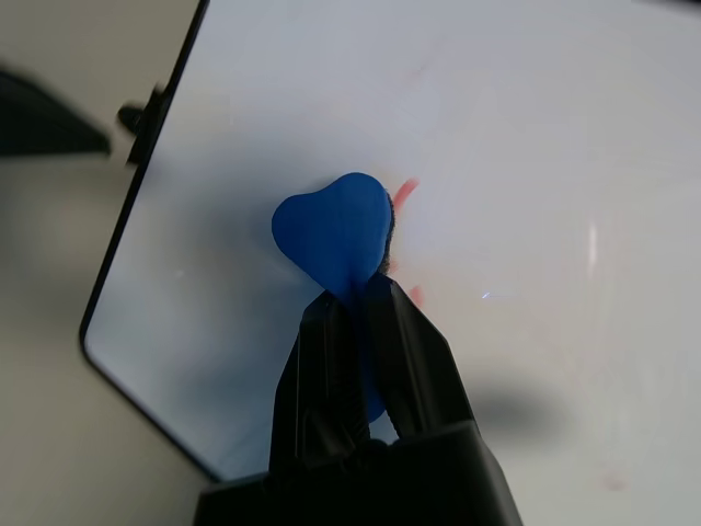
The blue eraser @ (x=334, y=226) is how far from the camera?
12.6 centimetres
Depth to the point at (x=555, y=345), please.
13.7 centimetres
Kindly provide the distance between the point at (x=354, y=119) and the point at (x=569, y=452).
13.2 centimetres
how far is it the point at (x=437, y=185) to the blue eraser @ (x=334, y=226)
4.3 centimetres
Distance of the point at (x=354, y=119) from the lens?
15.3 centimetres
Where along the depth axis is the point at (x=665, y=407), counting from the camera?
12.9 centimetres
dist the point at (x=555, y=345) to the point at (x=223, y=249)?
12.4 centimetres
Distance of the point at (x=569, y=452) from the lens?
13.8 centimetres
